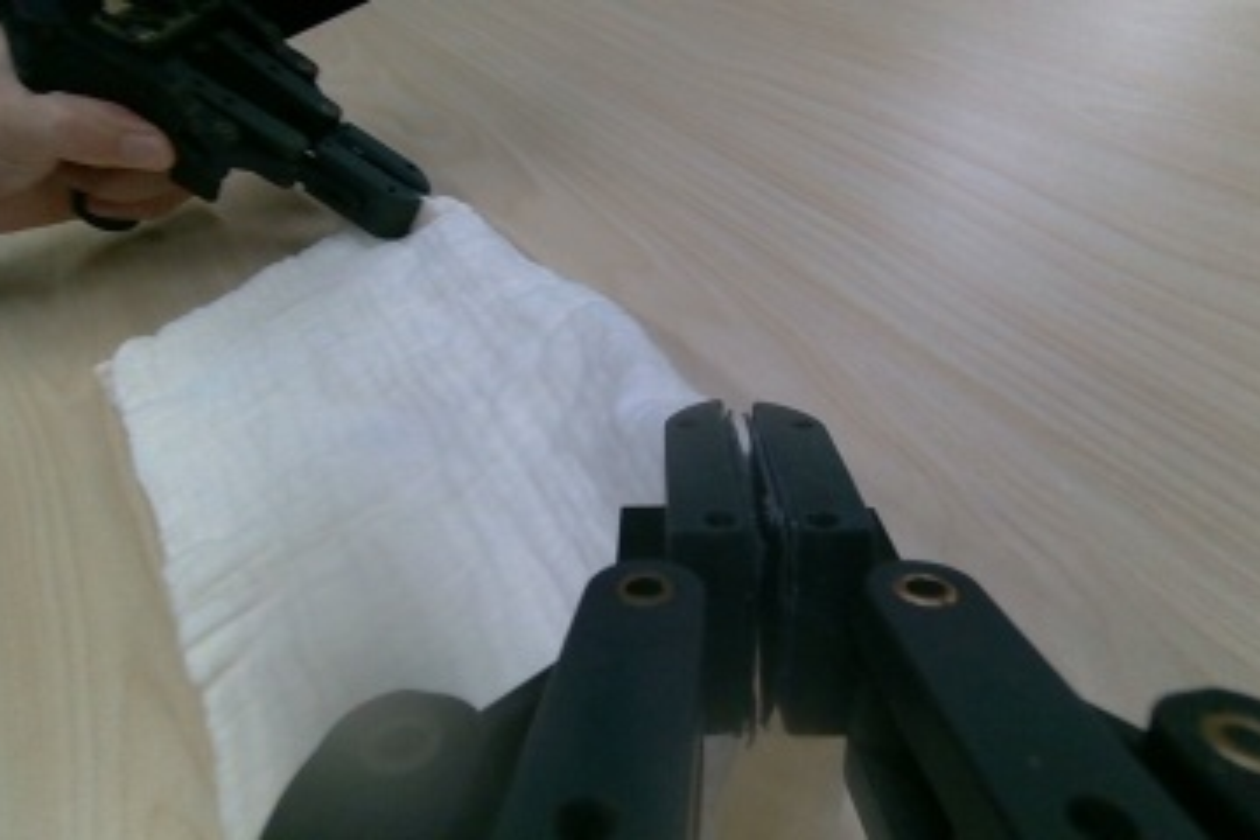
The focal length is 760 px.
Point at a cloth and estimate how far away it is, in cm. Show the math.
Location: (386, 435)
Endpoints: (173, 600), (642, 334)
Span in the image = sqrt((642 - 173)^2 + (600 - 334)^2) = 539 px
Physical span ≈ 15.0 cm
Distance from the camera = focal length * physical span / span in the image = 760 * 15.0 / 539 = 21.2 cm
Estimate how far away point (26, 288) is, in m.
0.333
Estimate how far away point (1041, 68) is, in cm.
29.1
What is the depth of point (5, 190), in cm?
27.7
